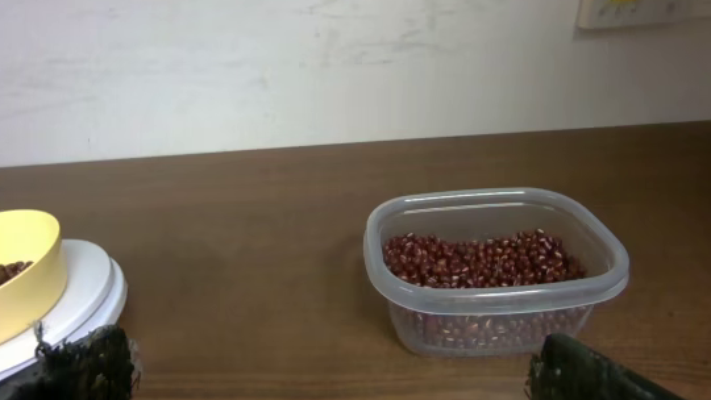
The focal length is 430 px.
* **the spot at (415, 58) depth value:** 22.5 inches.
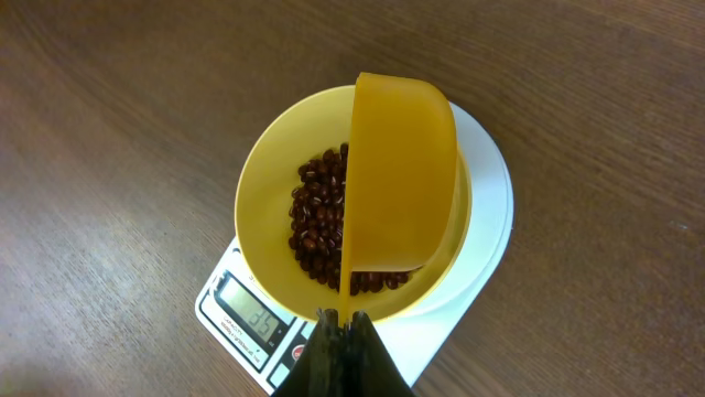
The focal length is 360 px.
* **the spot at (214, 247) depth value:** 11.3 inches.
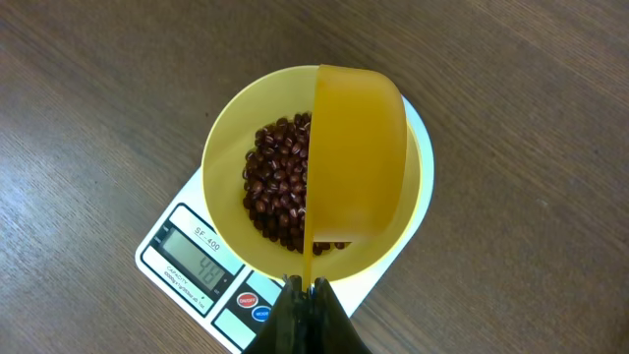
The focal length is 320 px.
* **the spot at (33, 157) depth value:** 10.7 inches.
